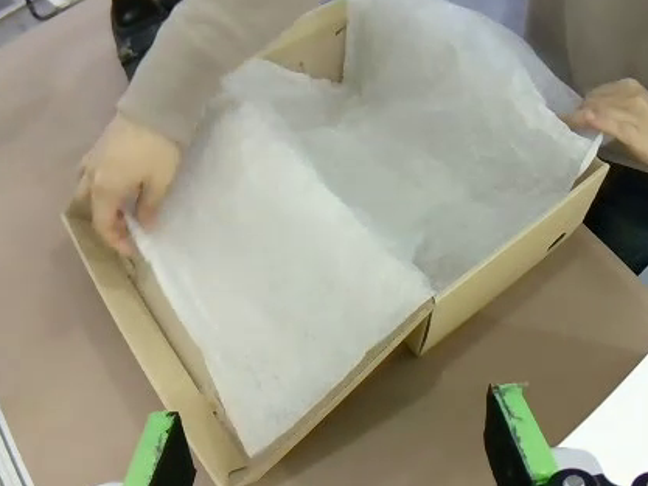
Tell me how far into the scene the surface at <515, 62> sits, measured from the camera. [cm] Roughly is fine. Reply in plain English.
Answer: I'd estimate 50 cm.
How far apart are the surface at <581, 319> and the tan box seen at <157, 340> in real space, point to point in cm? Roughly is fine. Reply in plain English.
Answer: Roughly 40 cm.
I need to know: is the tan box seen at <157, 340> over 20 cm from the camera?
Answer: Yes.
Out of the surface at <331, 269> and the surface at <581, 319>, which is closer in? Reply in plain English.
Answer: The surface at <331, 269> is closer.
